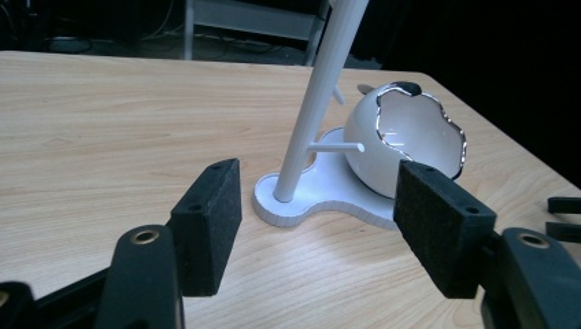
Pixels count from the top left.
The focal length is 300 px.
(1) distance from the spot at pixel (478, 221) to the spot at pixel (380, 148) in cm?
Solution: 25.1
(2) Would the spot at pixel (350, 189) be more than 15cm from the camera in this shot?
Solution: Yes.
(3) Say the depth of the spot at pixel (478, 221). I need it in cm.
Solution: 7.0
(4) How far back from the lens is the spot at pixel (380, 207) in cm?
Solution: 35.5
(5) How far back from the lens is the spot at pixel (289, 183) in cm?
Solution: 30.2
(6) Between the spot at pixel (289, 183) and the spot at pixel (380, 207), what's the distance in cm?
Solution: 12.4
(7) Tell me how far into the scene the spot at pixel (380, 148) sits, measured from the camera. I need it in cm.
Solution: 31.4
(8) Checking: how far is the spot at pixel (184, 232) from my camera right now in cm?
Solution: 7.1
